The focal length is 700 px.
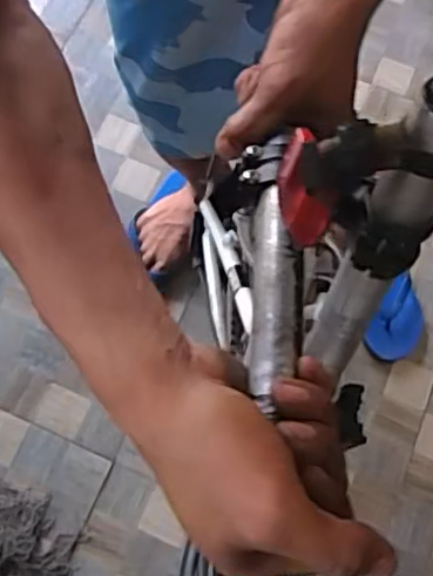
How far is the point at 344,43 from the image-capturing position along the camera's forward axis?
0.428m

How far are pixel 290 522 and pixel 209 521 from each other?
33 mm

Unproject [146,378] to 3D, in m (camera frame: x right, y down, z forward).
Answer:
(-0.030, 0.037, 0.287)

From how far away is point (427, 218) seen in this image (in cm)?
38.9

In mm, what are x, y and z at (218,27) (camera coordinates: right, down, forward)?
(0, -224, 608)

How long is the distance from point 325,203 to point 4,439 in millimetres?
804

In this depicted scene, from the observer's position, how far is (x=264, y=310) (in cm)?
35.6

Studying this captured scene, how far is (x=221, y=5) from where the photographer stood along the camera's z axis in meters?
0.588

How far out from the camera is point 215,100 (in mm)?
685

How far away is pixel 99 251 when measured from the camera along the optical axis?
311 mm

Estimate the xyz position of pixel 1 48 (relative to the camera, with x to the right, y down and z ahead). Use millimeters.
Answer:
(-103, -114, 327)

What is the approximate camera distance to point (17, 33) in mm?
342

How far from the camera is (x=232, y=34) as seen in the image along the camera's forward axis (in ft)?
2.018

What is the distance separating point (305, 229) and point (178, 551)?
752 mm

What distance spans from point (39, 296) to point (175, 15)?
0.373 metres

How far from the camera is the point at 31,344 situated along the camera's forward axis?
104.9cm
